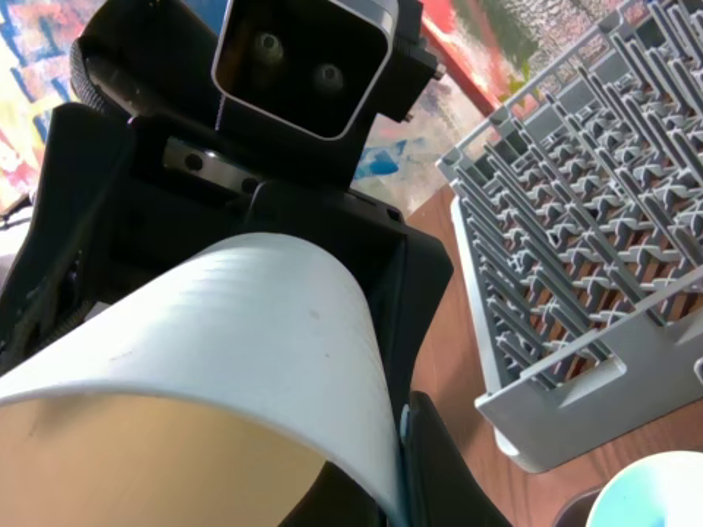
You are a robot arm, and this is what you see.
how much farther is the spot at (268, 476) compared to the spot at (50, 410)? 2.2 cm.
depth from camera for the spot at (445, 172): 75.1 cm.
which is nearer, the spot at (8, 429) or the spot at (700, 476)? The spot at (8, 429).
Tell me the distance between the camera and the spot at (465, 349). 58.0 cm.
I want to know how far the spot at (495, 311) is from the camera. 50.3 cm.
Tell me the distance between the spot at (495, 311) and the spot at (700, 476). 25.3 cm.
